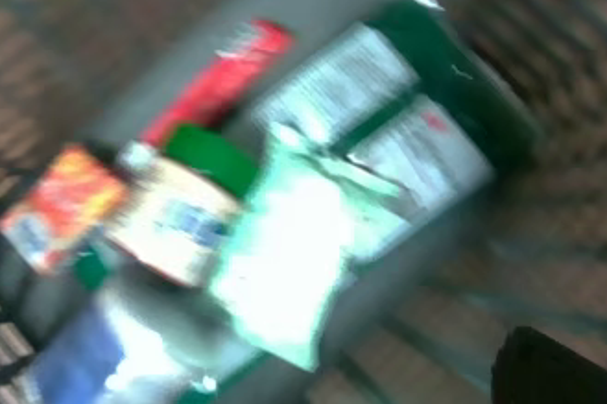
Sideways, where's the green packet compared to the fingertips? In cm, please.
Around 5.9 cm right.
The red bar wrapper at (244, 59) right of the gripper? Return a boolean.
true
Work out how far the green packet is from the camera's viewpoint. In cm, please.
38.0 cm or so.
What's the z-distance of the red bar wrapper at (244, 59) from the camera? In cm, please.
Roughly 43.0 cm.
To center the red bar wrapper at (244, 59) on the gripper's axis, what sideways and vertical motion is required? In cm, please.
The gripper should go 1.3 cm right and 6.1 cm down.
